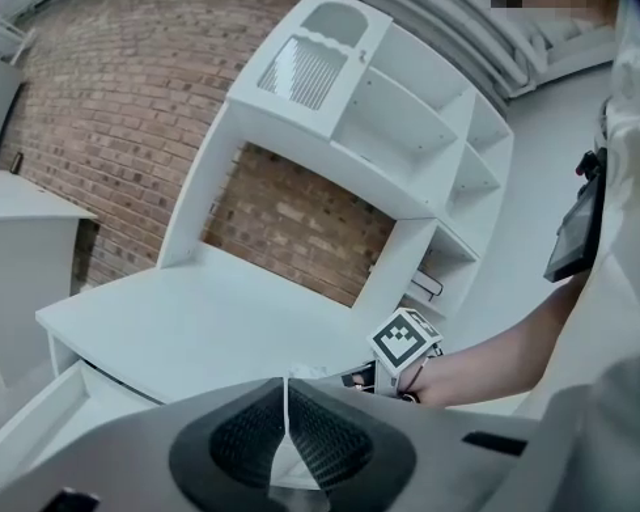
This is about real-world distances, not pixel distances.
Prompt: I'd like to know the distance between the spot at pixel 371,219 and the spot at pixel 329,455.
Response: approx. 90.7 centimetres

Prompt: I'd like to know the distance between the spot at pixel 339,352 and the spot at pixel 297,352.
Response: approx. 16.6 centimetres

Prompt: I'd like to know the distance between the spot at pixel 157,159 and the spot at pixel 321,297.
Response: approx. 94.9 centimetres

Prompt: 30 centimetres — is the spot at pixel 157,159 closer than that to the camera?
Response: no

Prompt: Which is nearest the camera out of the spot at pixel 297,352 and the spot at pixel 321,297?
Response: the spot at pixel 297,352

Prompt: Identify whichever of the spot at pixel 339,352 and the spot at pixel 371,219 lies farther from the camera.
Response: the spot at pixel 371,219

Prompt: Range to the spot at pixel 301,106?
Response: approx. 47.4 centimetres

